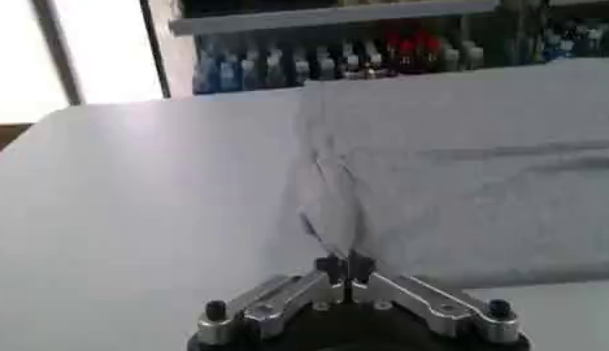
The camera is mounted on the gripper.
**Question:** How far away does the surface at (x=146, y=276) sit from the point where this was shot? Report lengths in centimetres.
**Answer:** 23.6

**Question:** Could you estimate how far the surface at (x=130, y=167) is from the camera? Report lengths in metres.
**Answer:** 0.340

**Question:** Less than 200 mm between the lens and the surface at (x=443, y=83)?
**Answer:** Nope.

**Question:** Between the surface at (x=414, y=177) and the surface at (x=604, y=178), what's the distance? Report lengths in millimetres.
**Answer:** 124

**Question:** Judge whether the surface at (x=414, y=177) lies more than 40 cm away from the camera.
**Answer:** Nope.

